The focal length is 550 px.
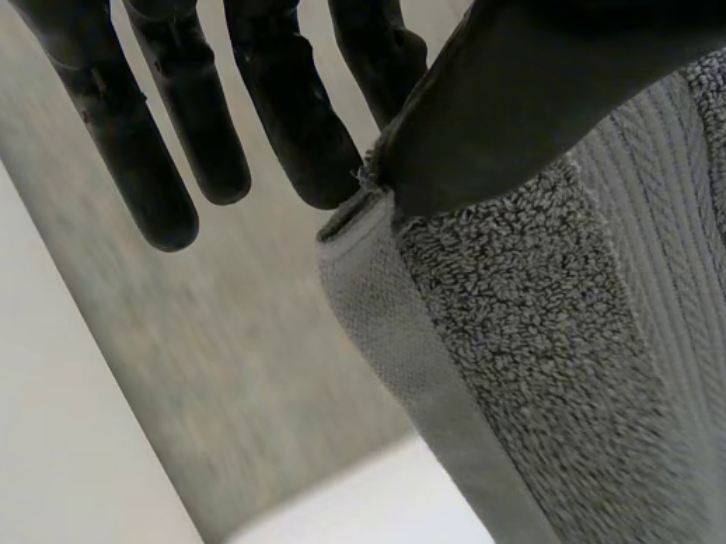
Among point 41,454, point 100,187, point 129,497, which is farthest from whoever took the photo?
point 100,187

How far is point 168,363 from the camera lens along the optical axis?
25.13 inches

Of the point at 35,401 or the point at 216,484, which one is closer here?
the point at 35,401

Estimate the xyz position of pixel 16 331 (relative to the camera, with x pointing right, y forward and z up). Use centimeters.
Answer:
(-31.0, 47.6, -5.3)

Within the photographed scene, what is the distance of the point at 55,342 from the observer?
532mm

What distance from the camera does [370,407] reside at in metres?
0.678

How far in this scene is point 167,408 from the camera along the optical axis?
64.1cm

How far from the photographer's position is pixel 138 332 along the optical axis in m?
0.631

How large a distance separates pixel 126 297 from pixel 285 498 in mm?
305

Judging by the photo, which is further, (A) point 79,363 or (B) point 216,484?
(B) point 216,484

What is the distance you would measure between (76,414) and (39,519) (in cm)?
12.9

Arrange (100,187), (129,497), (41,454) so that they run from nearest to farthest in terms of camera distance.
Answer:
(41,454), (129,497), (100,187)

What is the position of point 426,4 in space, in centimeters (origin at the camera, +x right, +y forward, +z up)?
(7.7, 65.7, 32.4)

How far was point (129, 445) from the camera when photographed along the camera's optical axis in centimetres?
58.1

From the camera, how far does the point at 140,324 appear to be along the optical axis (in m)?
0.631

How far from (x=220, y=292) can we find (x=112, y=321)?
0.421 feet

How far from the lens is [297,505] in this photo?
2.138 feet

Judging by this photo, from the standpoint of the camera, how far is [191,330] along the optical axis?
640 mm

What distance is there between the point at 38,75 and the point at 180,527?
0.532m

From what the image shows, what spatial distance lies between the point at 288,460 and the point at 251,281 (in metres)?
0.221

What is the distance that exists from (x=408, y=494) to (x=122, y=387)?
345mm

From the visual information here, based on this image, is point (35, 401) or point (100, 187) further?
point (100, 187)

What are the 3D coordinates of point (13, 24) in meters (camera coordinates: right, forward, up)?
(-0.397, 0.593, 0.281)
